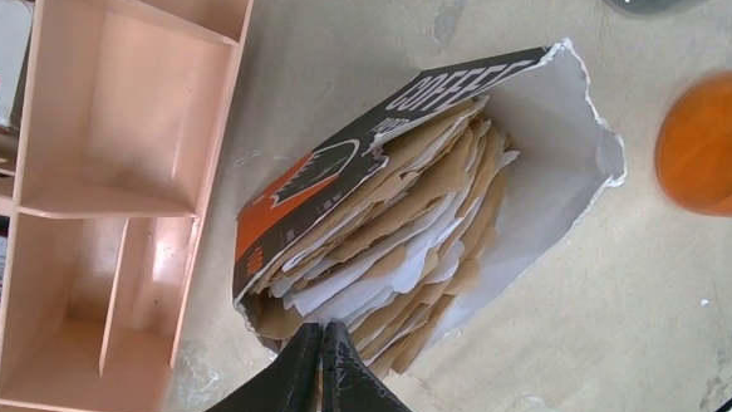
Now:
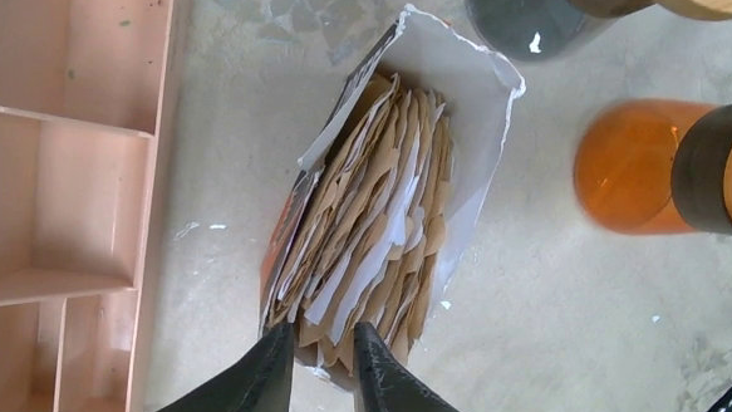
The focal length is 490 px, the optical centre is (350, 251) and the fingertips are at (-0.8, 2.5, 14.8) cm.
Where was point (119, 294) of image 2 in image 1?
[171, 220]
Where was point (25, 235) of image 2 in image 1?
[80, 140]
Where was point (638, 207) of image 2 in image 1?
[712, 187]
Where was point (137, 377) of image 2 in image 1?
[186, 315]
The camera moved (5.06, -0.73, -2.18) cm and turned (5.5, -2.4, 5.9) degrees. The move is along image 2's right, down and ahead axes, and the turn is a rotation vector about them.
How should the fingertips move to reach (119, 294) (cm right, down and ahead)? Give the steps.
Match in image 1: (171, 220)
Lens distortion: small
Without the rotation = (171, 220) rotated by (-5.5, 2.4, -5.9) degrees = (194, 284)
Shift in x = 194 - 119 = 75 px
Pixels from centre = 194 - 350 = -156 px
Depth = (focal length * move right - pixels from centre * move ahead) / shift = (490 * 5.06 - (-156) * (-2.18)) / 75 = (2479.4 - 340.08) / 75 = 2139.32 / 75 = 28.5 cm
Right of the camera = (x - centre x) * depth / focal length = (119 - 350) * 28.5 / 490 = -13.4 cm
Down from the camera = (y - centre y) * depth / focal length = (294 - 251) * 28.5 / 490 = 2.5 cm
Offset = (right, down, depth) - fingertips = (-13.4, 2.5, 28.5) - (-0.8, 2.5, 14.8) = (-12.6, 0.0, 13.7) cm
Is that point where the fingertips would close? no
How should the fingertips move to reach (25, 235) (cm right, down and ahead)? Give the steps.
Match in image 1: (80, 140)
Lens distortion: small
Without the rotation = (80, 140) rotated by (-5.5, 2.4, -5.9) degrees = (103, 216)
Shift in x = 103 - 25 = 78 px
Pixels from centre = 103 - 350 = -247 px
Depth = (focal length * move right - pixels from centre * move ahead) / shift = (490 * 5.06 - (-247) * (-2.18)) / 78 = (2479.4 - 538.46) / 78 = 1940.94 / 78 = 24.9 cm
Right of the camera: about -16.7 cm
Down from the camera: about -0.8 cm
Offset = (right, down, depth) - fingertips = (-16.7, -0.8, 24.9) - (-0.8, 2.5, 14.8) = (-15.9, -3.3, 10.1) cm
Is that point where the fingertips would close? no
